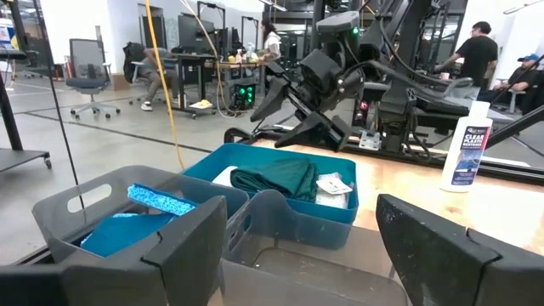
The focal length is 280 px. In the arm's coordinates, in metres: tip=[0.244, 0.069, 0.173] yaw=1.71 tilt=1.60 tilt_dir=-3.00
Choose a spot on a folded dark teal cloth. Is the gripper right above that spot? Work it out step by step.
Folded dark teal cloth: pixel (276, 178)
Going straight down, the gripper lands: below the picture
Error right in the picture ≈ -0.002 m
Error up in the picture ≈ 0.252 m
Picture right, in the arm's axes = (cos(yaw), sin(yaw)) = (cos(1.71), sin(1.71)) = (-0.139, 0.990)
Picture up, in the arm's axes = (-sin(yaw), cos(yaw)) = (-0.990, -0.139)
Move = error right × picture right + error up × picture up = -0.002 × (-0.139, 0.990) + 0.252 × (-0.990, -0.139) = (-0.249, -0.037) m
Goal = tip + move = (0.244, 0.069) + (-0.249, -0.037) = (-0.005, 0.032) m
Distance to move = √((-0.249)² + (-0.037)²) = 0.252 m
Lined up (within 0.02 m)? 0.252 ≥ 0.02, so no
